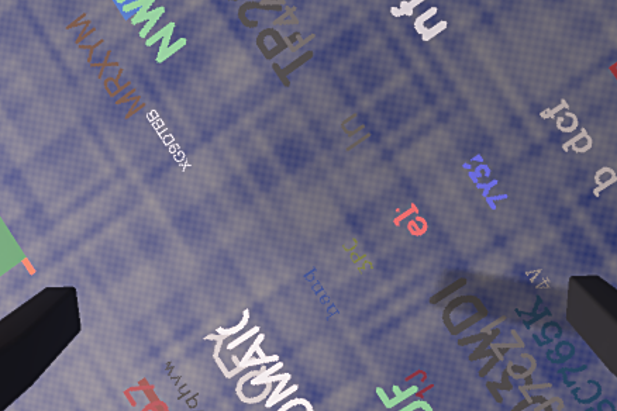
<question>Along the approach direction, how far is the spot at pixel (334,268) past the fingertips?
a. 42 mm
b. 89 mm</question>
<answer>a</answer>
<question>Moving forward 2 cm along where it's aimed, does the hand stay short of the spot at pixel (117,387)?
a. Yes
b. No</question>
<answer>a</answer>
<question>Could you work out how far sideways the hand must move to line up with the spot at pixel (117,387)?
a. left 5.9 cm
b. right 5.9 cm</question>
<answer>a</answer>
